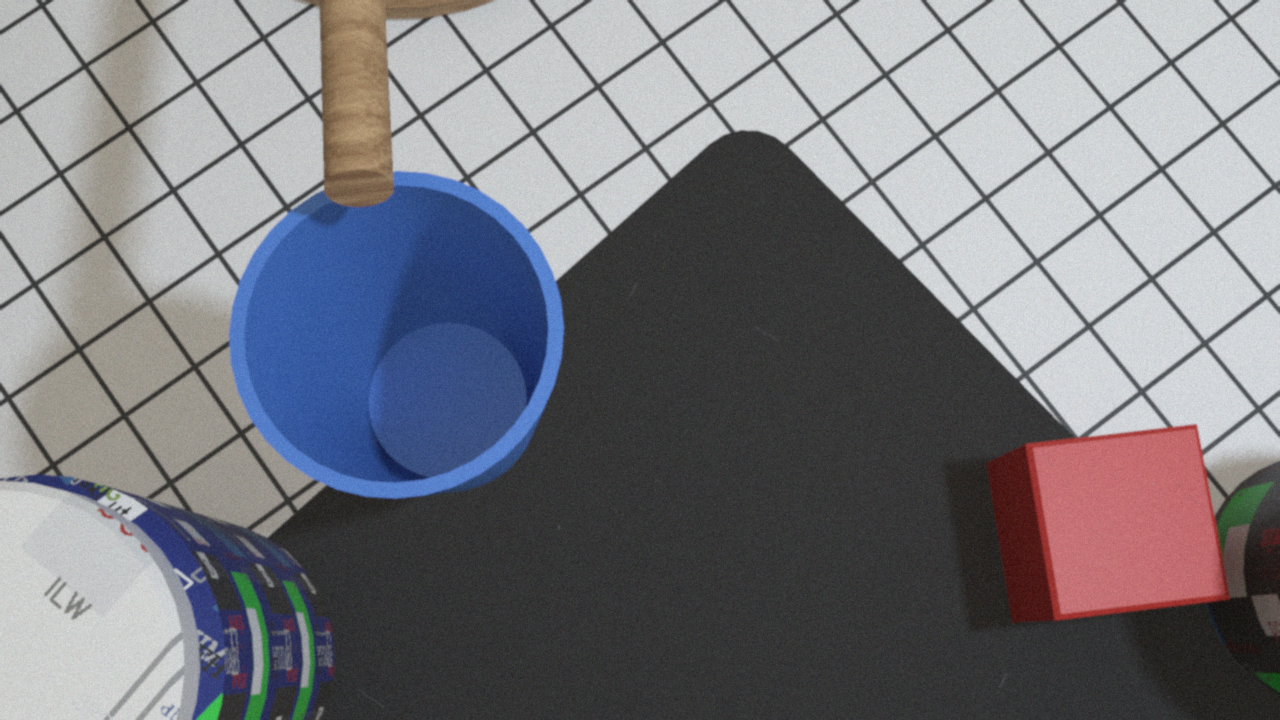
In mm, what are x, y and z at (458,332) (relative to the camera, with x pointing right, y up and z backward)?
(-46, 7, -381)

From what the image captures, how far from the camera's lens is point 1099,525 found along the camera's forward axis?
0.398 m

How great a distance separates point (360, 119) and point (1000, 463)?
0.229 metres

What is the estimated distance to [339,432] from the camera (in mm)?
340

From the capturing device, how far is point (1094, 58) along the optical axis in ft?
1.552

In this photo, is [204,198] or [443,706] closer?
[443,706]

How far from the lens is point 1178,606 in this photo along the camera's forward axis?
44.1 centimetres

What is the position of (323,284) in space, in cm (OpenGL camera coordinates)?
(-6.9, 1.6, -32.5)

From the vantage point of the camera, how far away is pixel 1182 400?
0.453 meters

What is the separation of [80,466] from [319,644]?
0.322 ft

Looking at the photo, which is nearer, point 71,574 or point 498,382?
point 71,574

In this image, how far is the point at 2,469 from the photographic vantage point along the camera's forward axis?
0.445 metres

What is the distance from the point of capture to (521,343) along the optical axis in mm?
358

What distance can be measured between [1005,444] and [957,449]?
0.015 metres

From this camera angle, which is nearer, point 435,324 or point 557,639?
point 435,324

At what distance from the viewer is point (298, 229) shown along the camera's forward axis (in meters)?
0.299

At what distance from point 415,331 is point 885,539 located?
6.17 inches

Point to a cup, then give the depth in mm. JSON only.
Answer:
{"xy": [398, 339], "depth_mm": 380}
